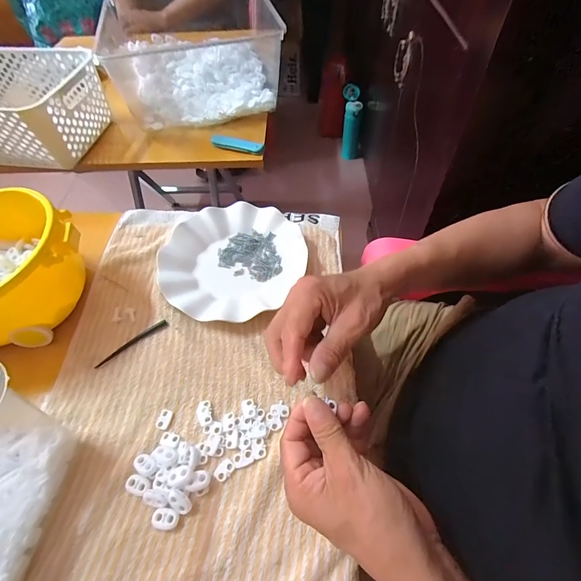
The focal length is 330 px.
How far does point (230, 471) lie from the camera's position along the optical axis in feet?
0.996

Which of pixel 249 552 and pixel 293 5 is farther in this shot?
pixel 293 5

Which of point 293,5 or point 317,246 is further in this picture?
point 293,5

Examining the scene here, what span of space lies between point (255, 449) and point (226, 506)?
5.0 centimetres

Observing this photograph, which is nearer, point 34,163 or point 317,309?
point 317,309

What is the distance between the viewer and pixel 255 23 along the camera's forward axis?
82.8 cm

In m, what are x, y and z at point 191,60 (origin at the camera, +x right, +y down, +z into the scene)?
(-0.205, -0.475, 0.690)

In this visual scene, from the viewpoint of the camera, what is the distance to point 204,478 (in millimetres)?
294

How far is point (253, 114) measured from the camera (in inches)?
25.18

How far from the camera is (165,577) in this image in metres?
0.266

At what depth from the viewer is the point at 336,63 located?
1.343m

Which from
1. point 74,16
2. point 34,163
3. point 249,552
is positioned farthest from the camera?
point 74,16

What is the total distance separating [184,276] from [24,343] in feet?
0.612

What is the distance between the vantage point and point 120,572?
270 millimetres

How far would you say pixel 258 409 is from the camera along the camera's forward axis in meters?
0.333

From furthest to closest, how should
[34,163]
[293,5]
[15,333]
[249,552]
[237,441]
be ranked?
1. [293,5]
2. [34,163]
3. [15,333]
4. [237,441]
5. [249,552]

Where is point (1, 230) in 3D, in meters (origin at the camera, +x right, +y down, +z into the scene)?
(-0.375, -0.078, 0.436)

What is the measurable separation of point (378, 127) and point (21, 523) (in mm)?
1377

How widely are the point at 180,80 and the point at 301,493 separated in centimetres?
77.2

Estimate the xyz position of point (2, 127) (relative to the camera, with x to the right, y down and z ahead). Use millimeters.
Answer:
(-507, -288, 591)

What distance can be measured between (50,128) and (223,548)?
614 mm

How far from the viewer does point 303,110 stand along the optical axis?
4.825ft

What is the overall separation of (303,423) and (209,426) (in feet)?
0.353
